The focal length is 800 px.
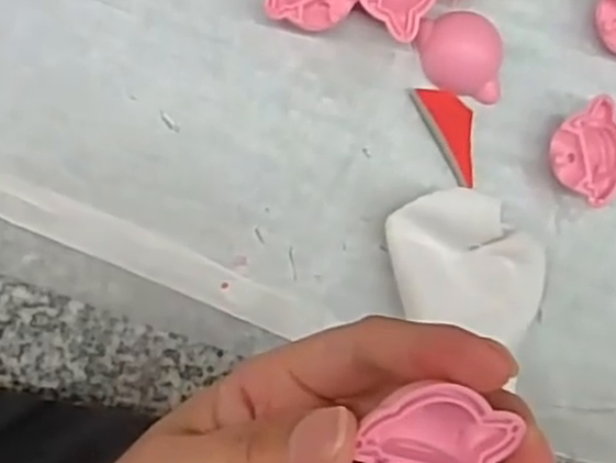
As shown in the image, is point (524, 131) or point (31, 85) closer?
point (31, 85)

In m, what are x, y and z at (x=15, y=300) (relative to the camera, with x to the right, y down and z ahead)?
(-0.095, 0.023, 0.260)

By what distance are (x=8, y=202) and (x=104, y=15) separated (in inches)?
2.72

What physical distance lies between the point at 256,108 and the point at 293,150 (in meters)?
0.02

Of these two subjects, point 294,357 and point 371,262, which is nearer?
point 294,357

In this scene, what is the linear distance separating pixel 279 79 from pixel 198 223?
0.06 m

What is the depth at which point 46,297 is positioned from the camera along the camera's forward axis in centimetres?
26.2

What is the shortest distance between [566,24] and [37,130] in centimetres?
19.0

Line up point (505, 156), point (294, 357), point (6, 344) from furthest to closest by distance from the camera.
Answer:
point (505, 156), point (6, 344), point (294, 357)

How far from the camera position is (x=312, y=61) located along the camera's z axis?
0.904ft

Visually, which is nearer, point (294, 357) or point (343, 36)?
point (294, 357)

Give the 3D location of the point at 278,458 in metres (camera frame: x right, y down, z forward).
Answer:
(-0.006, 0.046, 0.160)

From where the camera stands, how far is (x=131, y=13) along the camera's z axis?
26.7 cm

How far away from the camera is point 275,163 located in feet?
0.89

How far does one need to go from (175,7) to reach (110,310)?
104mm

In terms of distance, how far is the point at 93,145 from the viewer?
26.2cm

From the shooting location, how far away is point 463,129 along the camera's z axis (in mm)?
278

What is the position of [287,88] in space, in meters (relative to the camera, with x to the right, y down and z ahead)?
(-0.007, -0.049, 0.274)

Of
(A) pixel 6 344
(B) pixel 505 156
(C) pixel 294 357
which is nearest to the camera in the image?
(C) pixel 294 357

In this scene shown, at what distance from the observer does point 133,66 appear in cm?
26.6

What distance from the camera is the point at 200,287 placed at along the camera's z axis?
0.27m

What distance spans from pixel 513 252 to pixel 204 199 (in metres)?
0.10

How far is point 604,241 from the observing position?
28.9 centimetres
